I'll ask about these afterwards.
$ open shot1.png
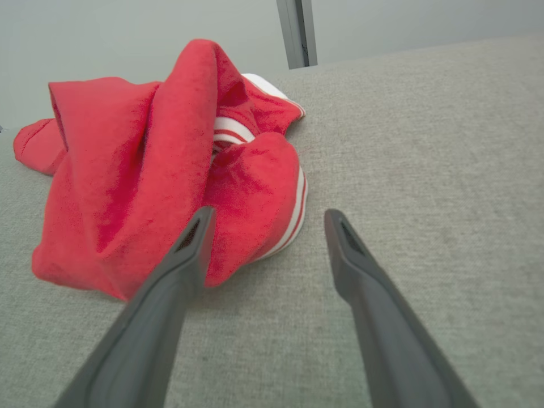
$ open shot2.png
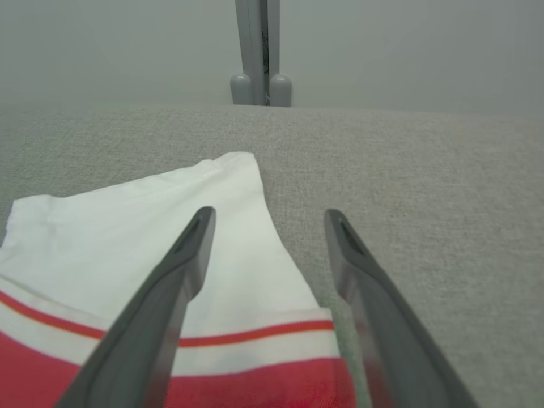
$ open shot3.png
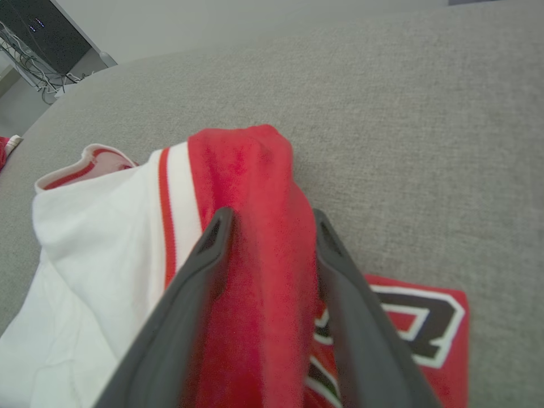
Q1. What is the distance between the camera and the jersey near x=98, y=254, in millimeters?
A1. 118mm

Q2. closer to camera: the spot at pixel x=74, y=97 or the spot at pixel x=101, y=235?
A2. The spot at pixel x=101, y=235

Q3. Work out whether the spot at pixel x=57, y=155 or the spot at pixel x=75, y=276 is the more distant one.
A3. The spot at pixel x=57, y=155

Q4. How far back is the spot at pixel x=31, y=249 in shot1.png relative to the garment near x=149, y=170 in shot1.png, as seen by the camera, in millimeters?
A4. 77mm

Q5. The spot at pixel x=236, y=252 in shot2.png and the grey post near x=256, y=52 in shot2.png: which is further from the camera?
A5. The grey post near x=256, y=52 in shot2.png

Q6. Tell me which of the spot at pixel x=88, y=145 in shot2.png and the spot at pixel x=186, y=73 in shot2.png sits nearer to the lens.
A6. The spot at pixel x=88, y=145 in shot2.png

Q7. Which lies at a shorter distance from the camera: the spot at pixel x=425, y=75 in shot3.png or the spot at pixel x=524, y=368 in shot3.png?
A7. The spot at pixel x=524, y=368 in shot3.png

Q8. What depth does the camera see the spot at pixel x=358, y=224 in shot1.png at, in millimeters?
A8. 141mm

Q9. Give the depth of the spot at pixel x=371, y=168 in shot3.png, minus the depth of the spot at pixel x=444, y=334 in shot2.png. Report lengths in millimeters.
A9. 33mm

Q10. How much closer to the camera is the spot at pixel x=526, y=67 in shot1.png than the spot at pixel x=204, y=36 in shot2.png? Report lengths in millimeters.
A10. 218mm

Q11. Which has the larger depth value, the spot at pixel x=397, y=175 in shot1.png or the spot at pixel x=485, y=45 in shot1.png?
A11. The spot at pixel x=485, y=45 in shot1.png

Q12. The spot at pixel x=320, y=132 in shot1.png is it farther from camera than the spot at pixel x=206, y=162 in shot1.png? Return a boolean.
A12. True

